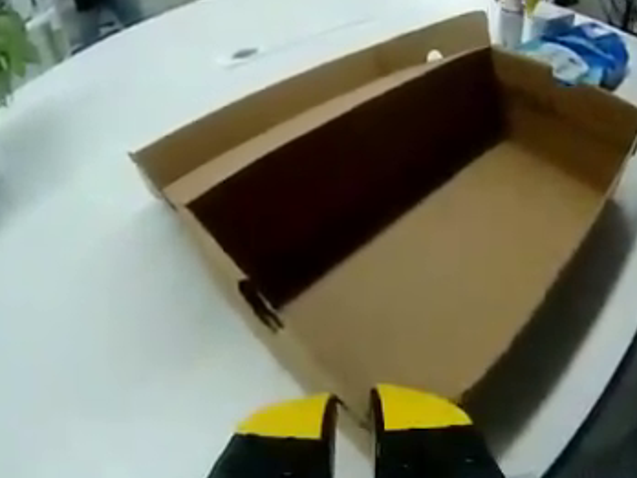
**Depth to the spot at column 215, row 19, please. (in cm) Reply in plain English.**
I'd estimate 73.7 cm.

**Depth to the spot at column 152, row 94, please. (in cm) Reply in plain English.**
I'd estimate 50.7 cm.

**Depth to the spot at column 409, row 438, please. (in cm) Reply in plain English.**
I'd estimate 8.3 cm.

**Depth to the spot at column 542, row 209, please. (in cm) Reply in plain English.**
I'd estimate 27.1 cm.

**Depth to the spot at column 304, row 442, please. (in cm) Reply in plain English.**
I'd estimate 8.5 cm.

